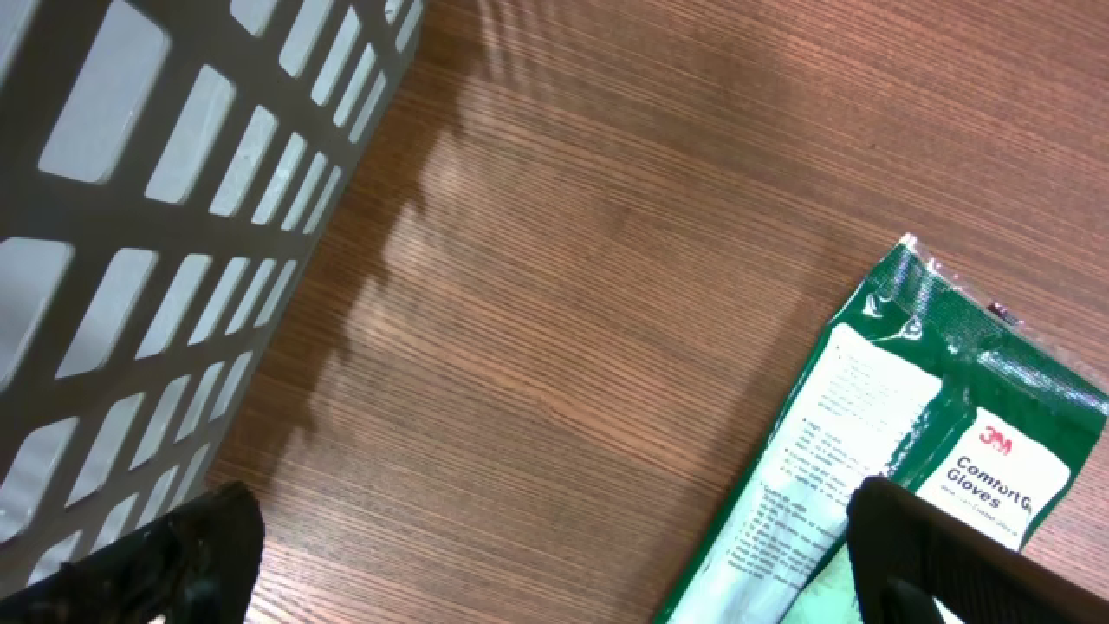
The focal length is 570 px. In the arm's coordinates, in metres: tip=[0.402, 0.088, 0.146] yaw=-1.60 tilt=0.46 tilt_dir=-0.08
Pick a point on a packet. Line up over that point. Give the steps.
Packet: pixel (938, 401)
Where the gripper would land: (545, 390)
Gap right in the picture ≈ 0.172 m
Gap up in the picture ≈ -0.002 m
Picture right, in the arm's axes = (cos(yaw), sin(yaw)) = (cos(-1.60), sin(-1.60)) = (-0.029, -1.000)
Picture up, in the arm's axes = (-sin(yaw), cos(yaw)) = (1.000, -0.029)
Move = gap right × picture right + gap up × picture up = 0.172 × (-0.029, -1.000) + (-0.002) × (1.000, -0.029) = (-0.007, -0.172) m
Goal = tip + move = (0.402, 0.088) + (-0.007, -0.172) = (0.395, -0.084) m
Distance to move = √((-0.007)² + (-0.172)²) = 0.172 m
Lined up before the move (within 0.02 m)? 0.172 ≥ 0.02, so no
